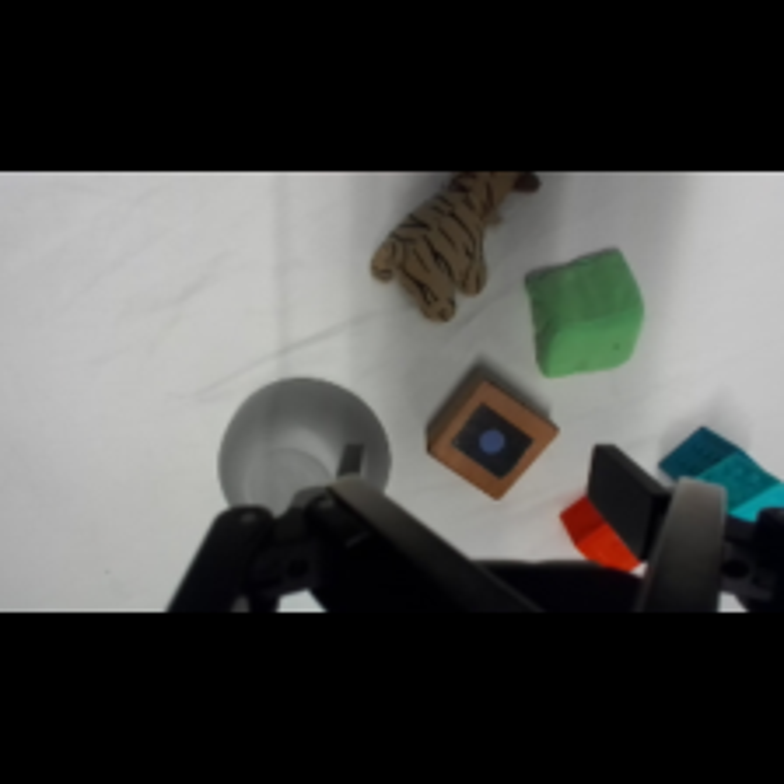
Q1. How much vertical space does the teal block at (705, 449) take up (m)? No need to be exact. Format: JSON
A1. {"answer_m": 0.04}

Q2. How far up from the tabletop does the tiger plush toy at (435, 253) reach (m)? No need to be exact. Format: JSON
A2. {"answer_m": 0.08}

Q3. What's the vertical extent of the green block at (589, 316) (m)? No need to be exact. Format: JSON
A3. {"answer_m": 0.05}

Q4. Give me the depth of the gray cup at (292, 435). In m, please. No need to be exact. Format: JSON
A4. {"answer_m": 0.40}

